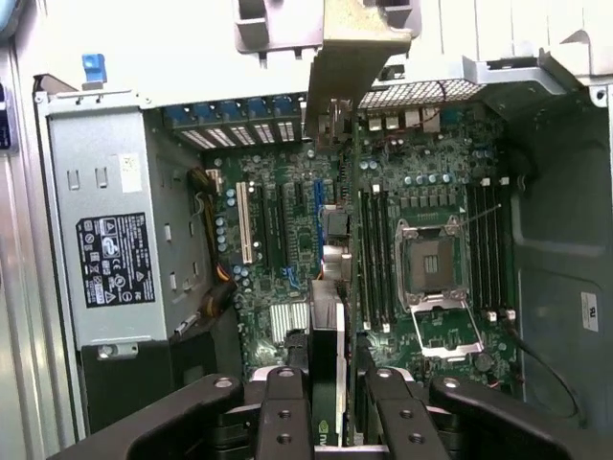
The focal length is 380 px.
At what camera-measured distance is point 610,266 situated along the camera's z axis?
27.2 cm

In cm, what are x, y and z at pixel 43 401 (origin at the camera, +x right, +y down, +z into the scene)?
(-29.9, 19.0, 42.5)

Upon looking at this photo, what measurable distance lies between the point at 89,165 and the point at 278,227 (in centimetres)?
19.4

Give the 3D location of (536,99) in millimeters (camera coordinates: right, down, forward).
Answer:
(183, -108, 296)

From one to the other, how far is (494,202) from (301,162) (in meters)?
0.212

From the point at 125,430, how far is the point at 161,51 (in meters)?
0.434

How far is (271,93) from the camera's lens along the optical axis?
25.4cm

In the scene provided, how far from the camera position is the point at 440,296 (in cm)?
40.5

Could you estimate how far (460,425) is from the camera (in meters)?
0.100

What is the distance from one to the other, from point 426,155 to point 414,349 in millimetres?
211

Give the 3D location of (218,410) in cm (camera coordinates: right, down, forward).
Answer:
(-2.2, 4.5, 9.7)

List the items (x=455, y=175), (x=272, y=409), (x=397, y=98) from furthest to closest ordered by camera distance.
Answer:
1. (x=455, y=175)
2. (x=397, y=98)
3. (x=272, y=409)

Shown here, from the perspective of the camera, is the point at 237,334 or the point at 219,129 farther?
the point at 237,334

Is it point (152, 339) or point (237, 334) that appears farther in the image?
point (237, 334)

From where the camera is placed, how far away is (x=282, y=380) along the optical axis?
0.104 metres

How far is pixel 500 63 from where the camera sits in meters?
0.270

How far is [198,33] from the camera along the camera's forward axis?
416 mm

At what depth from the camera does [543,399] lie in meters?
0.376

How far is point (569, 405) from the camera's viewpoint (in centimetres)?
33.7

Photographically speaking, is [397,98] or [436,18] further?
[436,18]

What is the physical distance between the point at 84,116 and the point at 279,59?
0.756 ft

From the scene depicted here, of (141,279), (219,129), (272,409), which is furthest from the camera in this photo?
(219,129)

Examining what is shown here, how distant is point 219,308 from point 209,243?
80 mm
